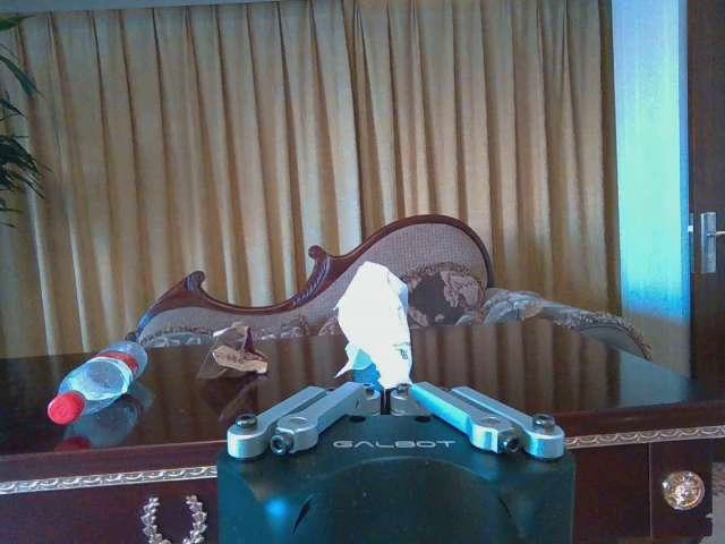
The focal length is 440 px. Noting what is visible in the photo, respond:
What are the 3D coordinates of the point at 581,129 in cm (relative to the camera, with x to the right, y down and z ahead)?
(134.7, -86.7, 264.0)

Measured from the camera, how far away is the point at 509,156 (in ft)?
8.639

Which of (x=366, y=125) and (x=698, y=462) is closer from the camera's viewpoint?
(x=698, y=462)

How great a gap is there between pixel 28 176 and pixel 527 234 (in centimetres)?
277.9

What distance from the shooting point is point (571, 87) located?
2.627m

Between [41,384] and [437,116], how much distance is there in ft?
7.944

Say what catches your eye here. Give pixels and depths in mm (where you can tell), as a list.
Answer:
- small crumpled brownish wrapper (235, 350): 635 mm
- clear plastic bottle (97, 380)
- carved sofa (339, 290)
- dark glossy bench (543, 380): 556 mm
- gold emblem (170, 521): 465 mm
- white crumpled paper wad (376, 320)

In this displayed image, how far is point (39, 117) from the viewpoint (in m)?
2.475

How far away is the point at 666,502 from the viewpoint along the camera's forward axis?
47.4cm

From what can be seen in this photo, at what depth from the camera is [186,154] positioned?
2.529 meters

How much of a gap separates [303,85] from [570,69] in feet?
5.218

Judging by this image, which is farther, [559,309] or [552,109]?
[552,109]

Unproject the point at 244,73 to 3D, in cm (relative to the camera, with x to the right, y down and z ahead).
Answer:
(-64.5, -114.5, 250.7)

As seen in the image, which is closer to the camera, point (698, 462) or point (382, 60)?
point (698, 462)

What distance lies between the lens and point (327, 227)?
2.592 m

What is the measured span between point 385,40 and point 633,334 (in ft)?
6.914

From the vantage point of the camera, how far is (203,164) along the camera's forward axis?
2.537m

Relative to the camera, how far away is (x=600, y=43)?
8.542ft
